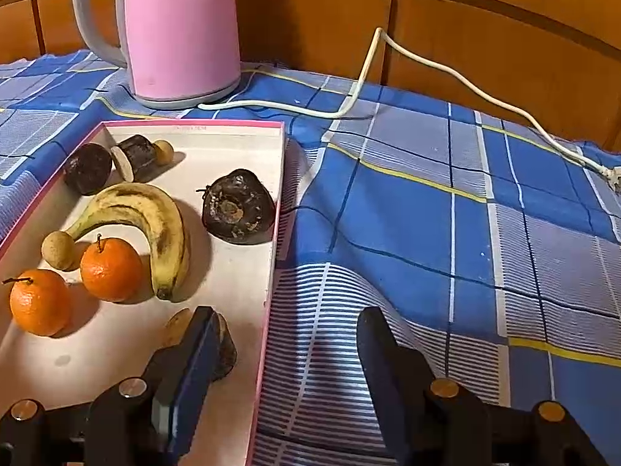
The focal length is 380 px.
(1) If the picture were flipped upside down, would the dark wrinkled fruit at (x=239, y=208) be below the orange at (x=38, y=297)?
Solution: yes
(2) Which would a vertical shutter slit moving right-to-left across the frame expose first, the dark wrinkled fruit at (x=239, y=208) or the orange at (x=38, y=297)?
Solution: the dark wrinkled fruit
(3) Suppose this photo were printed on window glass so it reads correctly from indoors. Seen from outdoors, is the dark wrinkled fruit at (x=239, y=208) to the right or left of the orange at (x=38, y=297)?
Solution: left
